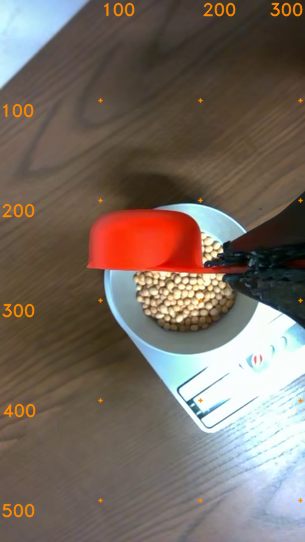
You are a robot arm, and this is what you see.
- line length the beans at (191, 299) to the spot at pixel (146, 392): 132 mm.
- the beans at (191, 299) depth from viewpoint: 244 mm.
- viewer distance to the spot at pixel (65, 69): 321 mm.
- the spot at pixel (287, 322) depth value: 264 mm.
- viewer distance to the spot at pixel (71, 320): 318 mm.
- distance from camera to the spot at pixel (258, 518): 288 mm.
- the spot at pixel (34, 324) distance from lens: 325 mm.
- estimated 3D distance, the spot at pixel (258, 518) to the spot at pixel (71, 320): 291 mm.
